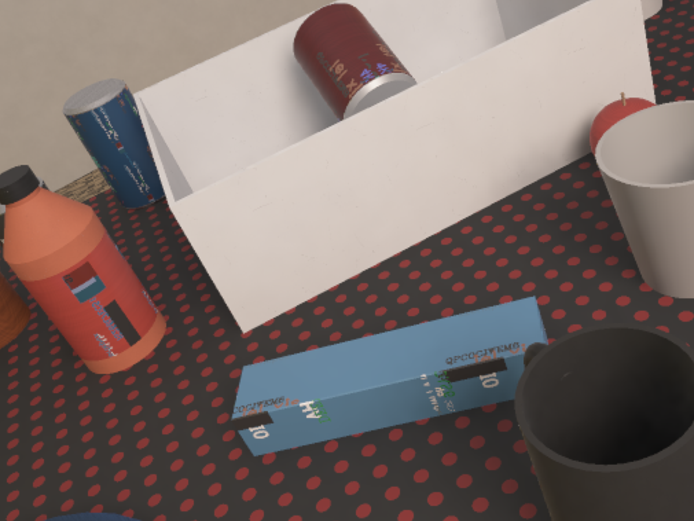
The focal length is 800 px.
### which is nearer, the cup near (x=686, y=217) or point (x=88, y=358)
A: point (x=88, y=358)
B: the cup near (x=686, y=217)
B

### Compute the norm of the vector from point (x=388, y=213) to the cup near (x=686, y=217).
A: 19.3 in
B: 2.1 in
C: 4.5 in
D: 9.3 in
D

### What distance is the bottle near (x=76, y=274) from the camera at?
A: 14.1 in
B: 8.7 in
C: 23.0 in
C

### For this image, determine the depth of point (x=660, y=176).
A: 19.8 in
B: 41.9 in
A

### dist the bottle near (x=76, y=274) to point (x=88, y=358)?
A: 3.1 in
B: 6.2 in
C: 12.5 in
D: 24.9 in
A

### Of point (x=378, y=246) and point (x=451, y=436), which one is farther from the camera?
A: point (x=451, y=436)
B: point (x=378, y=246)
B

